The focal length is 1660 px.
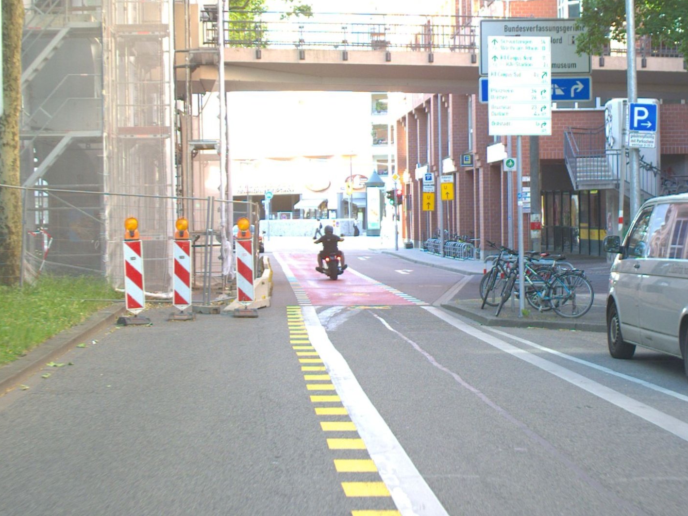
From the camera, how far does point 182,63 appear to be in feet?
106

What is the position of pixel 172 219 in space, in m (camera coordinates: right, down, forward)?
(-3.32, -0.74, 32.12)

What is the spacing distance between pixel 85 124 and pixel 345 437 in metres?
26.3

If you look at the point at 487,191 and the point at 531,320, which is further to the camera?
the point at 487,191

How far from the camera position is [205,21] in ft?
131

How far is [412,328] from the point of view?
80.8ft

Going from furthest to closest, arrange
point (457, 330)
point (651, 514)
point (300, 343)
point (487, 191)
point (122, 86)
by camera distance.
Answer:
point (487, 191) > point (122, 86) > point (457, 330) > point (300, 343) > point (651, 514)

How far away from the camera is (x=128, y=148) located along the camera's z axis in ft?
102

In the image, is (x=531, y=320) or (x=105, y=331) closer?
(x=105, y=331)

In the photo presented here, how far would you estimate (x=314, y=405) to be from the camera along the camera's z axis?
14.1 metres

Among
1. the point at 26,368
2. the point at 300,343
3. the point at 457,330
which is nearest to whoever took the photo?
the point at 26,368

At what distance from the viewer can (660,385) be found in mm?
16035

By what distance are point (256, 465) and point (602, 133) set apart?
47245 mm

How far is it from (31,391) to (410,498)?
259 inches

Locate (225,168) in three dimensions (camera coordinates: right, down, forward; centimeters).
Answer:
(-290, -219, 4068)

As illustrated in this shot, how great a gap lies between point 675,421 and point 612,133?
44369 millimetres

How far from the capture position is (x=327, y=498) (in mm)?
9336

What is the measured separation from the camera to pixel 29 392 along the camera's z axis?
1486cm

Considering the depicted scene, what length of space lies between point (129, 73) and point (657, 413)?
19.2 m

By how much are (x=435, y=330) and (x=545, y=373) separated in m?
6.86

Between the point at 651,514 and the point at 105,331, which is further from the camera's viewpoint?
the point at 105,331

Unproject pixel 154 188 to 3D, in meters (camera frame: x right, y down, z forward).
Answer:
(-3.60, -1.31, 31.61)

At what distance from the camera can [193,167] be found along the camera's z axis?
3980 cm
